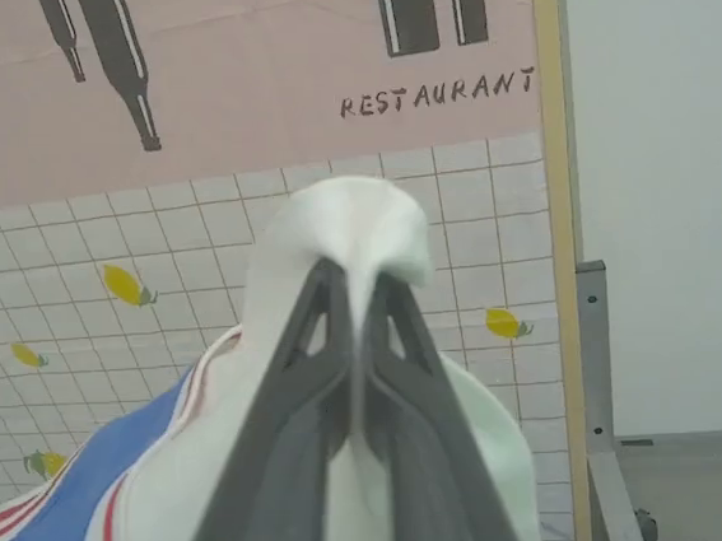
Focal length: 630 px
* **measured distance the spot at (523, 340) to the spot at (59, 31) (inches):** 22
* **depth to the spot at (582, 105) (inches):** 28
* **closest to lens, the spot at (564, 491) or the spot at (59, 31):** spot at (59, 31)
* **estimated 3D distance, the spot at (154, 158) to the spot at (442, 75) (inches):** 12
